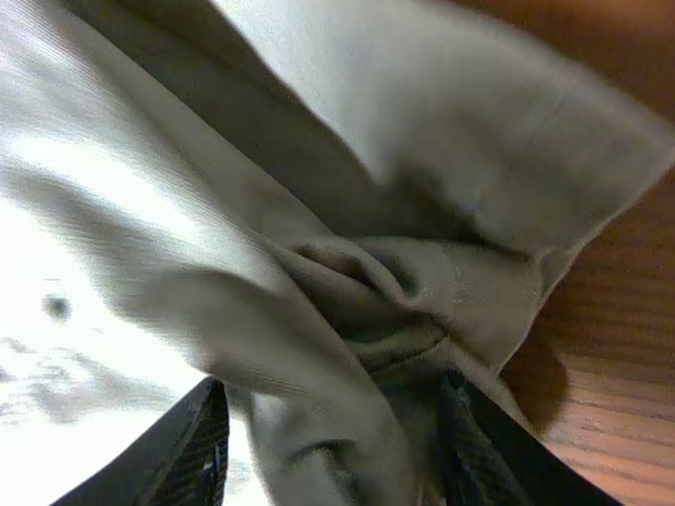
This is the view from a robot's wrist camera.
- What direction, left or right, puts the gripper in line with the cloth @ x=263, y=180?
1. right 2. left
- 2
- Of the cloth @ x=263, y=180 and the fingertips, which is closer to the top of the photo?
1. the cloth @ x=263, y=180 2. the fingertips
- 1
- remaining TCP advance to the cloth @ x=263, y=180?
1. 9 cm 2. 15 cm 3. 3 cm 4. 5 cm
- 3
